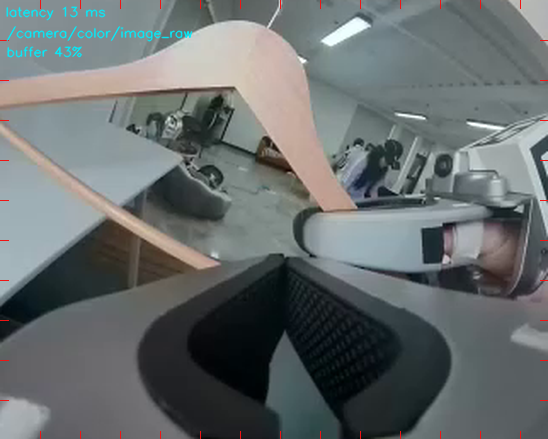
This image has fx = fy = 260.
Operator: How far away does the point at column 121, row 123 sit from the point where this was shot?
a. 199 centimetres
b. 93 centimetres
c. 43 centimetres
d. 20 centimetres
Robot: a
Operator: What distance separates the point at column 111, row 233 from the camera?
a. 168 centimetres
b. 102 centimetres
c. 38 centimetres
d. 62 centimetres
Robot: a
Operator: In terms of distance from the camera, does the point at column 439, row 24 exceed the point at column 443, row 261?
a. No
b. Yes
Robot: b
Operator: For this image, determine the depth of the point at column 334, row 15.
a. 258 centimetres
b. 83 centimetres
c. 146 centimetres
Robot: a
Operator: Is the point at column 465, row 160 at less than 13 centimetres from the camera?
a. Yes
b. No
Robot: b
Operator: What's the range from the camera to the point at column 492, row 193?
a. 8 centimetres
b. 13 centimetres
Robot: b
